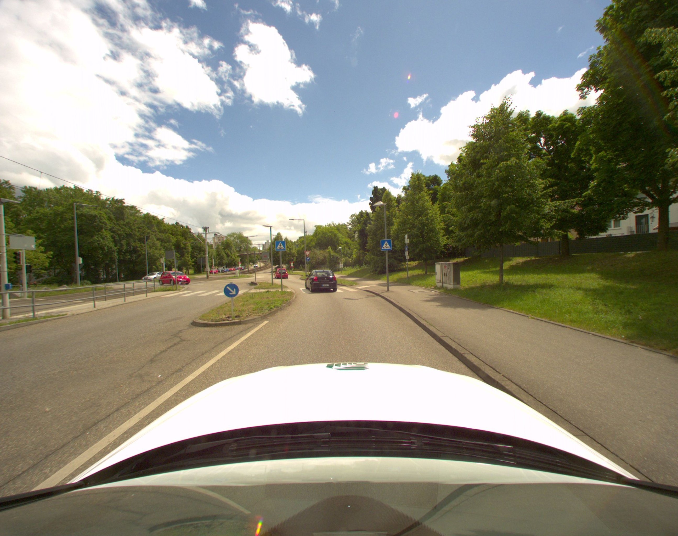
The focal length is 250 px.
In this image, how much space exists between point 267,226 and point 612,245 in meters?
33.1

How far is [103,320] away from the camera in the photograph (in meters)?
7.99

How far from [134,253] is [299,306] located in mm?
58699

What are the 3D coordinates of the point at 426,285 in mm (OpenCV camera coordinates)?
(4870, 1119, 14960)

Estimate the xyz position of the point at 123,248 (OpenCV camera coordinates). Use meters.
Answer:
(-41.99, -3.32, 48.32)

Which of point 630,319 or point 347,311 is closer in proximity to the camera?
point 630,319

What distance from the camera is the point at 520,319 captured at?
6006 millimetres

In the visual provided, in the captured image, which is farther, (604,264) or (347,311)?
(604,264)

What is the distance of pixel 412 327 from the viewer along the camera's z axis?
6.43 meters

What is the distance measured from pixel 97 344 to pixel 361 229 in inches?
1128

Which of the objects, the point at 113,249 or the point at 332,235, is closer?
the point at 113,249

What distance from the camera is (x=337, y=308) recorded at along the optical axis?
9454 mm

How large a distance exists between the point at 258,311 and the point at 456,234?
8.90 meters

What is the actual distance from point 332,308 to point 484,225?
772cm

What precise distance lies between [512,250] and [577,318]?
33746 millimetres

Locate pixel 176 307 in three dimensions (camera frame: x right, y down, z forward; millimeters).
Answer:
(-6967, 1679, 10538)

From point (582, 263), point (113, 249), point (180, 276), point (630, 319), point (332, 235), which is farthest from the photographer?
point (332, 235)

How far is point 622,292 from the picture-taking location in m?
7.38

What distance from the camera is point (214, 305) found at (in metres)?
10.9

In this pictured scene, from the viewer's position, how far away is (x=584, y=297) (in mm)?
6856

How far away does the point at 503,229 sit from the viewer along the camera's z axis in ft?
37.1

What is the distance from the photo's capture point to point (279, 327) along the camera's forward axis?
648cm

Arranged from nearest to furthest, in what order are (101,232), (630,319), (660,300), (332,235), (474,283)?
(630,319) → (660,300) → (474,283) → (101,232) → (332,235)
